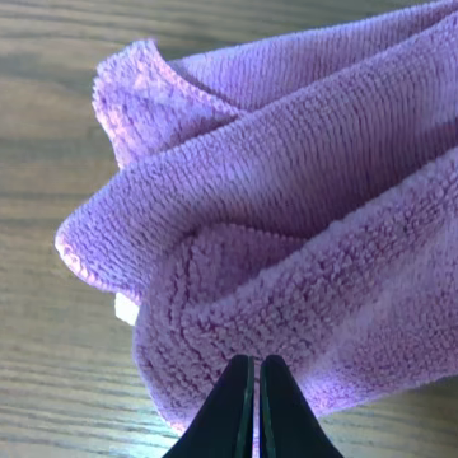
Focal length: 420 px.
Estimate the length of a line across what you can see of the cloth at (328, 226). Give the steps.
Real size ≈ 12.8 cm
Edges: (302, 32), (352, 405)
Apparent size = √((352 − 302)² + (405 − 32)²) = 376 px
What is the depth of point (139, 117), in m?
0.144
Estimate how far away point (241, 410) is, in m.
0.067
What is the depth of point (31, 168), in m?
0.199
